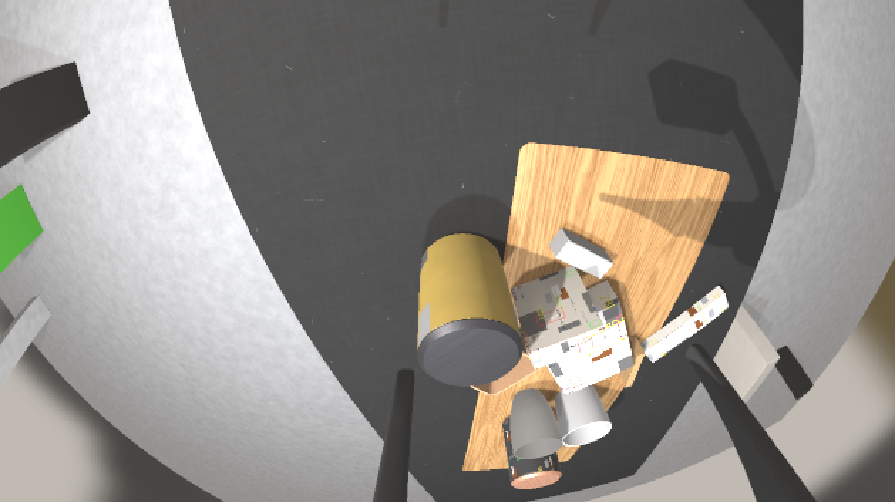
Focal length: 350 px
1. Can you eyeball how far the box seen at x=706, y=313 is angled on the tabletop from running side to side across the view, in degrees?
45°
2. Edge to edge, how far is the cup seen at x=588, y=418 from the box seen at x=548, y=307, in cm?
19 cm
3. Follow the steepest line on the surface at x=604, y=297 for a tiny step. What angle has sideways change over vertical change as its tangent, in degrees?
0°
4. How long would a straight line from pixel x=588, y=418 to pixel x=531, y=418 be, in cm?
8 cm
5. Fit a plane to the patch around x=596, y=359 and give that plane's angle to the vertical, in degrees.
90°
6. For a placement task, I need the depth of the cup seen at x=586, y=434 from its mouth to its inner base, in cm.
7 cm
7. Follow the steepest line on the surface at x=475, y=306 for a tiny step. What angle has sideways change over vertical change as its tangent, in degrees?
0°
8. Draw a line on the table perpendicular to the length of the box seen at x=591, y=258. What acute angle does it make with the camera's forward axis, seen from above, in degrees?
27°
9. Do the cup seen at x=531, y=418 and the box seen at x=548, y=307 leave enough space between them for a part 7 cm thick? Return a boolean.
true
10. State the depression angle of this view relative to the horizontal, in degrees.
56°
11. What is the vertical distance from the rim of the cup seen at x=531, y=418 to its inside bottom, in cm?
8 cm
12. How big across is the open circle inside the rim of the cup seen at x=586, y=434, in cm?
7 cm
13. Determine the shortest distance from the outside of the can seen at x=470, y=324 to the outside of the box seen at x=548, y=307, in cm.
2 cm
